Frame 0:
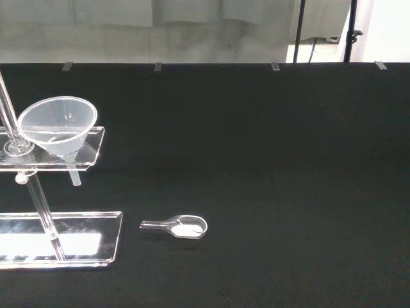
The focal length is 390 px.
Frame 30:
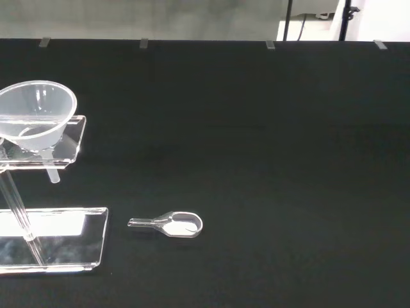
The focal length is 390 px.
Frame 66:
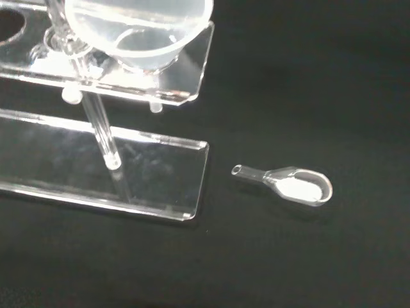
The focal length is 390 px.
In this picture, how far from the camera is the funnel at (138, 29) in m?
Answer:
0.272 metres
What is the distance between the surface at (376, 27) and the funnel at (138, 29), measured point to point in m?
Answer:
0.432 metres
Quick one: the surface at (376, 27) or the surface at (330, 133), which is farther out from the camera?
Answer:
the surface at (376, 27)
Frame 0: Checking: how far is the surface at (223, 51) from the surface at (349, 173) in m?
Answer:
0.817 metres
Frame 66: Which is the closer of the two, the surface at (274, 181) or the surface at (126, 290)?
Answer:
the surface at (126, 290)
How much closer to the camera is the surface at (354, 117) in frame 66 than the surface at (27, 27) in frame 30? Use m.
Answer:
0.805 metres
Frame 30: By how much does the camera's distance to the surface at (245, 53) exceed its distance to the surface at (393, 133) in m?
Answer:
0.192 metres
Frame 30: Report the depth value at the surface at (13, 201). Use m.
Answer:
0.481 metres
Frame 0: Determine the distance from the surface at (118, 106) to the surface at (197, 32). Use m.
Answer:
0.594 metres
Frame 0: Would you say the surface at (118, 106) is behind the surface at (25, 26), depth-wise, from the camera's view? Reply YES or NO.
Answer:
NO
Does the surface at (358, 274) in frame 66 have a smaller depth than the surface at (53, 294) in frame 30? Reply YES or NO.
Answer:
YES
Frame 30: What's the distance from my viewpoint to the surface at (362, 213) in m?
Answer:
0.604 metres
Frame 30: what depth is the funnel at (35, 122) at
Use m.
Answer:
0.421 metres
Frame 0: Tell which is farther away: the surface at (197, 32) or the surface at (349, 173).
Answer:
the surface at (197, 32)
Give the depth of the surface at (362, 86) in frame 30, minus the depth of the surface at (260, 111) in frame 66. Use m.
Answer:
0.379 metres
